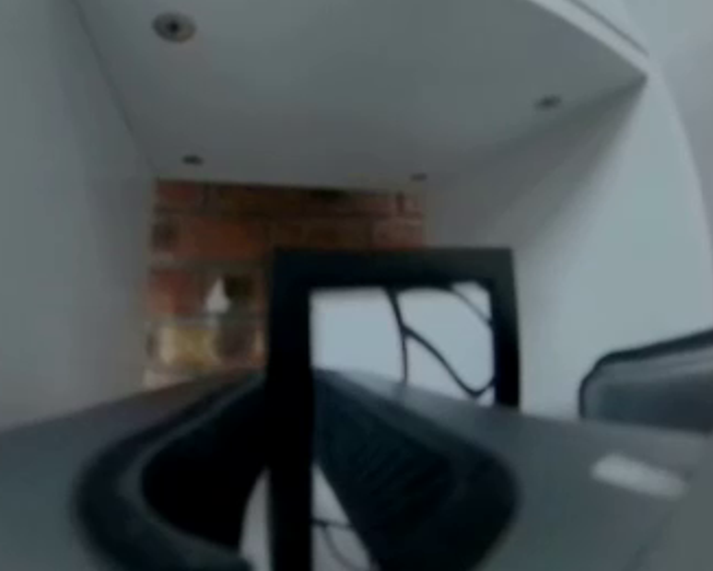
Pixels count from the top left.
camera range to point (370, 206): 39.8cm.
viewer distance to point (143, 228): 20.2cm.
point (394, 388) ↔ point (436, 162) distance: 19.2cm.
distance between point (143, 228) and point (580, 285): 28.9cm.
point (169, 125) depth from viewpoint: 14.4cm.
